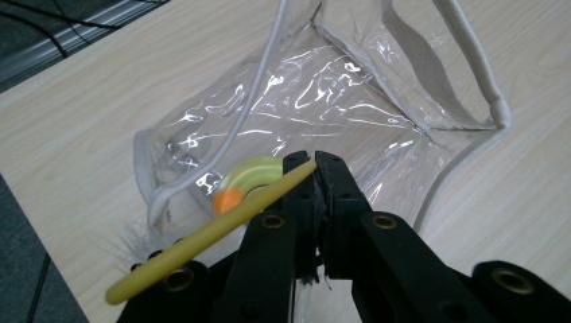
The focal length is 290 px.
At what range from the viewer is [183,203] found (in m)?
0.304

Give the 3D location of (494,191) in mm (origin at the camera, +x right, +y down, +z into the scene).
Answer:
(242, 35, 331)

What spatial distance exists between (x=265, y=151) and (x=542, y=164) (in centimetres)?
32.8

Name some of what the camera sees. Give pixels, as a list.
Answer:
- thin yellow stick [216,232]

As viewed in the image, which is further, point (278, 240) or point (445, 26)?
point (445, 26)

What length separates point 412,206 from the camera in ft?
1.052

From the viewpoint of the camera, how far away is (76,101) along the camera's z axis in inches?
12.68

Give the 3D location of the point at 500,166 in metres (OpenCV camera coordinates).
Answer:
(0.254, 0.006, 0.339)

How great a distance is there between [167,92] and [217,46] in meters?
0.081

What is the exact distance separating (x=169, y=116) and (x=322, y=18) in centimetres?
21.5

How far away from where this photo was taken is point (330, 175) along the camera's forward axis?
0.096m

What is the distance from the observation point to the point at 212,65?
13.48 inches

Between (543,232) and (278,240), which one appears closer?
(278,240)

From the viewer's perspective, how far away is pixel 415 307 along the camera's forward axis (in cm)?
4.8

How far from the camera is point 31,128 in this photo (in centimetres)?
31.2

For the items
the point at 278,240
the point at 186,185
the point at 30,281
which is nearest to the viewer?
the point at 278,240

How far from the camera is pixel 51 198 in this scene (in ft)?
0.975

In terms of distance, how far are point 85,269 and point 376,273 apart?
0.319 m
